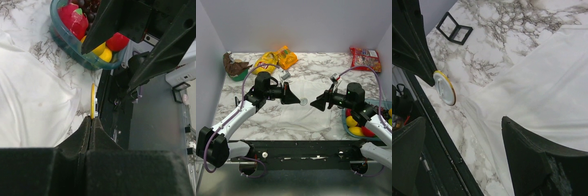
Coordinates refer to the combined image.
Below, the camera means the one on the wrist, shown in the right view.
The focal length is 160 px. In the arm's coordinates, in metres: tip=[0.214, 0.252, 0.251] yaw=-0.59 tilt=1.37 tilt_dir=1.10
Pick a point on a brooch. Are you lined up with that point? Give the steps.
Brooch: at (444, 87)
Going straight down, the gripper lands at: (522, 151)
Gap right in the picture ~ -0.024 m
Gap up in the picture ~ 0.042 m
Picture right, in the arm's axes = (cos(yaw), sin(yaw)) = (cos(-0.59), sin(-0.59)) = (0.831, -0.556)
Picture up, in the arm's axes = (-sin(yaw), cos(yaw)) = (0.556, 0.831)
Move = gap right * picture right + gap up * picture up = -0.024 * (0.831, -0.556) + 0.042 * (0.556, 0.831) = (0.003, 0.048) m
Target = tip + move = (0.214, 0.252) + (0.003, 0.048) = (0.217, 0.300) m
Length of the move = sqrt(0.003**2 + 0.048**2) = 0.048 m
Lined up (within 0.02 m)? 0.048 >= 0.02, so no
